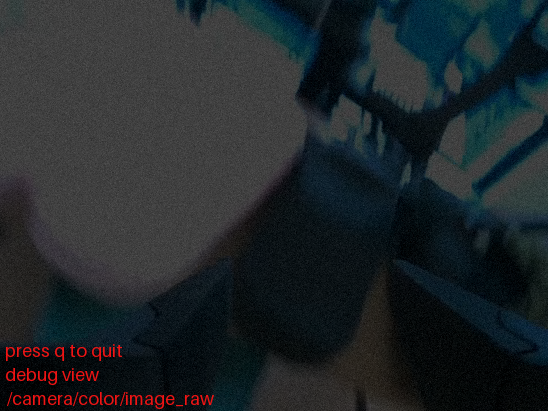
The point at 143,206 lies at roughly 6.1 in from the camera.
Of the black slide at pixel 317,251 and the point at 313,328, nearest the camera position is the point at 313,328.
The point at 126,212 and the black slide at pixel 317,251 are 3.6 in apart.
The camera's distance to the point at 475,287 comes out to 9.2 in.
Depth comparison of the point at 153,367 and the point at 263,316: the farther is the point at 263,316.
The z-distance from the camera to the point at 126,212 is 5.9 in.
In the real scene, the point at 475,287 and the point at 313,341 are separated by 5.5 in, point to point.
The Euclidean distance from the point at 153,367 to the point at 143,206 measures 4.4 in.
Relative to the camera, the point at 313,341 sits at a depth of 6.0 in.
